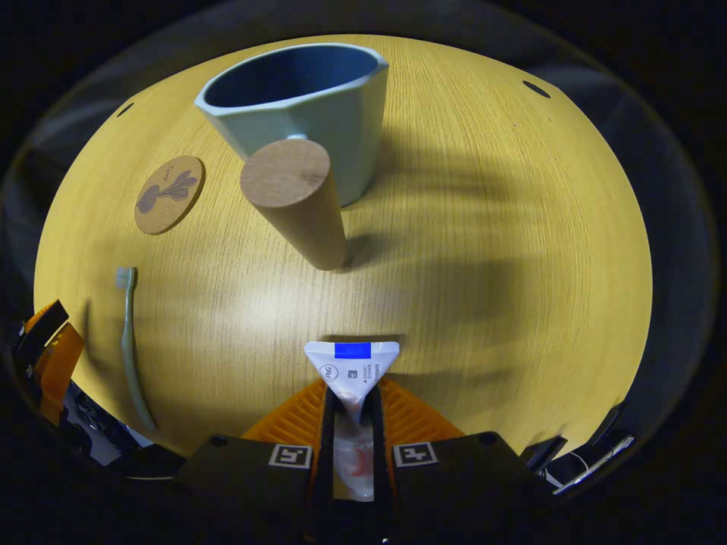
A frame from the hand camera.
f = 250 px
Q: Between the spot at pixel [490, 290] and the spot at pixel [449, 110], which is further from where the shot was taken?
A: I think the spot at pixel [449, 110].
Q: How far back from the lens is the spot at pixel [332, 221]? Give it in centimeters.
A: The spot at pixel [332, 221] sits about 6.1 centimeters away.
Q: What is the true 3D distance from the spot at pixel [490, 290] to the spot at pixel [558, 268]? Give it in centimeters.
A: That's roughly 6.6 centimeters.
Q: What distance separates the spot at pixel [428, 271] from the camera? Give it in centimeters.
A: It's roughly 12.9 centimeters from the lens.
Q: How far does the spot at pixel [449, 110] sit from the spot at pixel [332, 221]? Give it in centimeters.
A: Looks like 18.1 centimeters.
